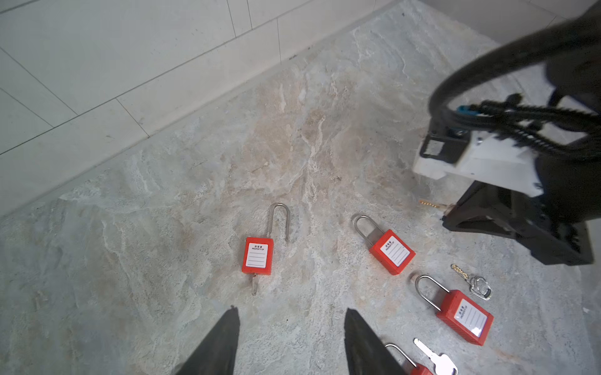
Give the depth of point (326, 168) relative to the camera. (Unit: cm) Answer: 36.7
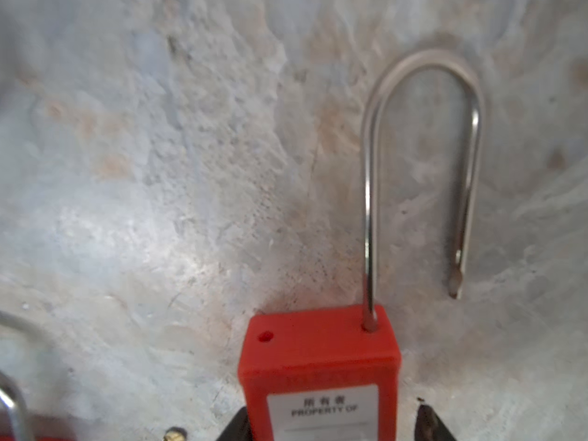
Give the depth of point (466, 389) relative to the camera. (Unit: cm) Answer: 9.9
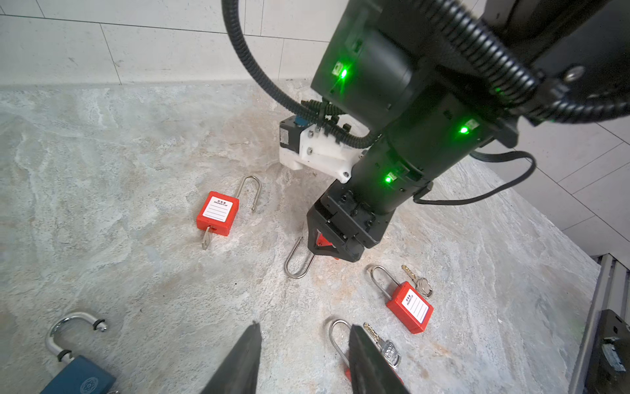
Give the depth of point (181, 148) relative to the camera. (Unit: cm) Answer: 34.0
